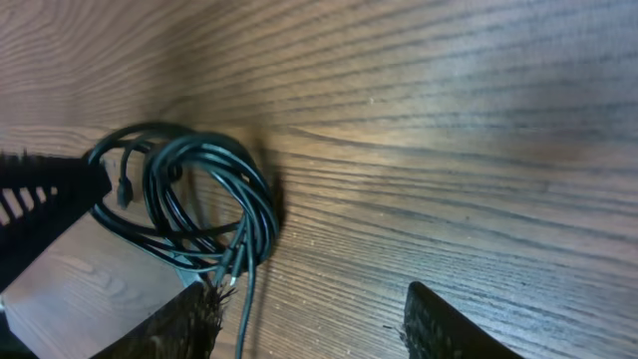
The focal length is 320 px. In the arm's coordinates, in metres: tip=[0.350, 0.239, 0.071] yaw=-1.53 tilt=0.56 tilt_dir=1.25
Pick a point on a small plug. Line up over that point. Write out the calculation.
Small plug: pixel (125, 188)
Spot straight below the gripper: (396, 217)
Gap right in the image ≈ -0.238 m
Gap up in the image ≈ -0.020 m (as if seen from straight overhead; perspective puts the point's pixel above the landing spot)
Image right, in the arm's axes = (cos(yaw), sin(yaw)) = (cos(-1.53), sin(-1.53)) = (0.041, -0.999)
Image up, in the arm's axes = (-sin(yaw), cos(yaw)) = (0.999, 0.041)
Move = gap right × image right + gap up × image up = -0.238 × (0.041, -0.999) + (-0.020) × (0.999, 0.041) = (-0.030, 0.237) m
Goal = tip + move = (0.350, 0.239) + (-0.030, 0.237) = (0.320, 0.476) m
Distance to move = √((-0.030)² + 0.237²) = 0.239 m
Already lined up (within 0.02 m)? 0.239 ≥ 0.02, so no
